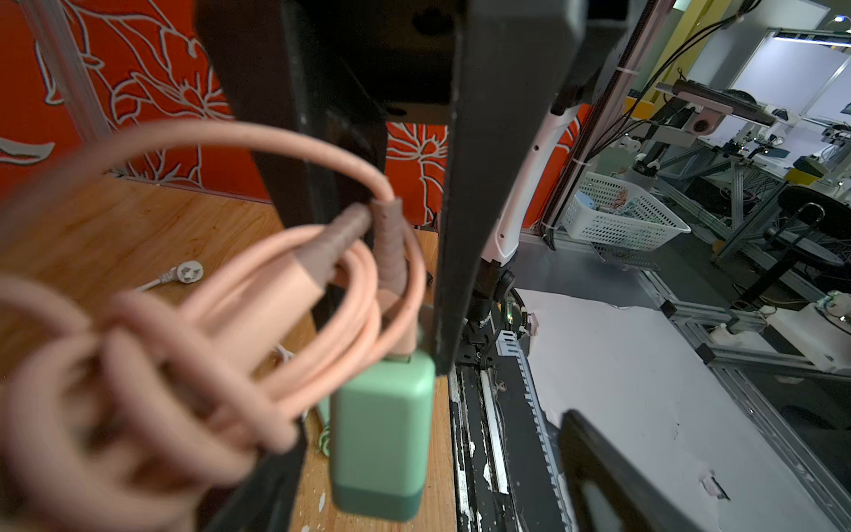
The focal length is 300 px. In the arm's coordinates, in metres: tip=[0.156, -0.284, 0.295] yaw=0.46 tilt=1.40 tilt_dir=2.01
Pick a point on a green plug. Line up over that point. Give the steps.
Green plug: pixel (382, 432)
Where the gripper would land: (429, 428)
Gap right in the image ≈ -0.016 m
Gap up in the image ≈ -0.011 m
Image right, in the arm's axes = (cos(yaw), sin(yaw)) = (cos(0.46), sin(0.46)) = (0.896, 0.444)
Image up, in the arm's axes = (-sin(yaw), cos(yaw)) = (-0.444, 0.896)
Move = gap right · image right + gap up · image up = -0.016 · (0.896, 0.444) + (-0.011) · (-0.444, 0.896) = (-0.009, -0.017) m
Target = tip + move = (0.156, -0.284) + (-0.009, -0.017) = (0.147, -0.301) m
Distance to move = √((-0.009)² + (-0.017)²) = 0.019 m
Lined up already (within 0.02 m)? 0.019 < 0.02, so yes
